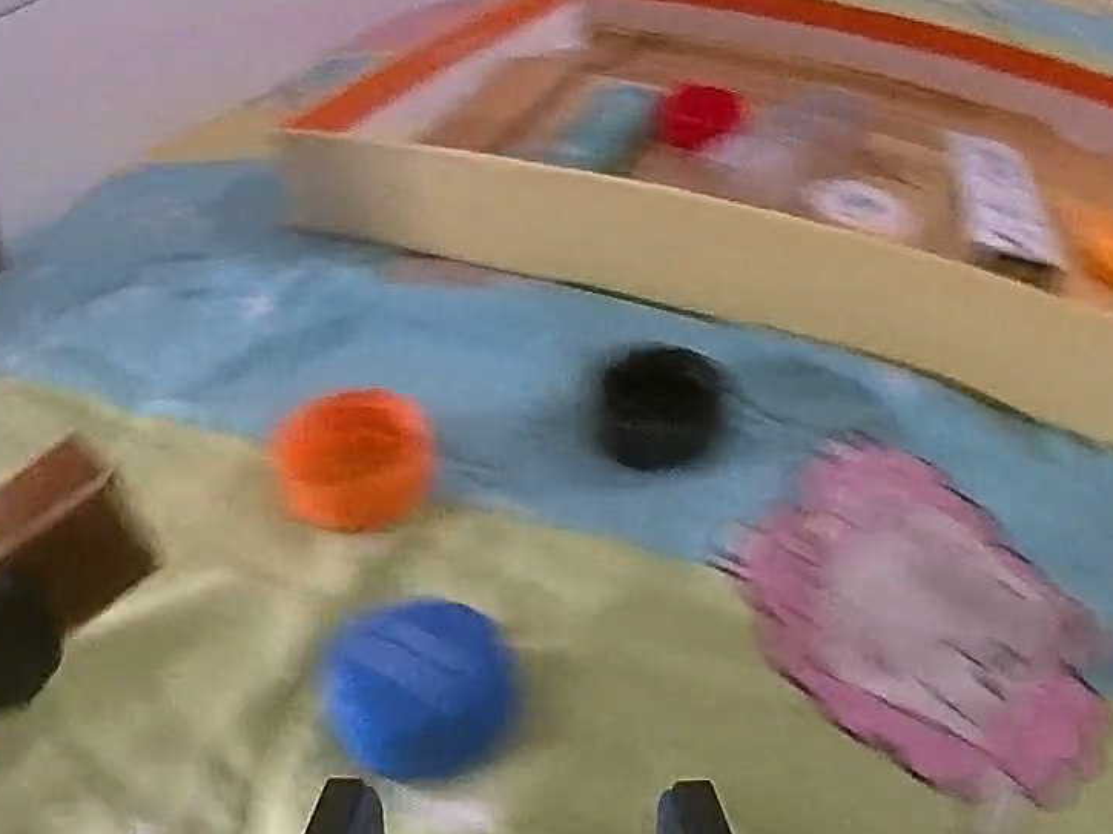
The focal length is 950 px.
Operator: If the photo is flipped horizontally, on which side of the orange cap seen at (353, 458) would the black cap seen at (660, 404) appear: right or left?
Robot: Left.
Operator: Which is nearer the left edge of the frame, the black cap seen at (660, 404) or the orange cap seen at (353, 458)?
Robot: The orange cap.
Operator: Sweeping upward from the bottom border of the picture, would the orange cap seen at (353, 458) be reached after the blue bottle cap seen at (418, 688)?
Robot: Yes.
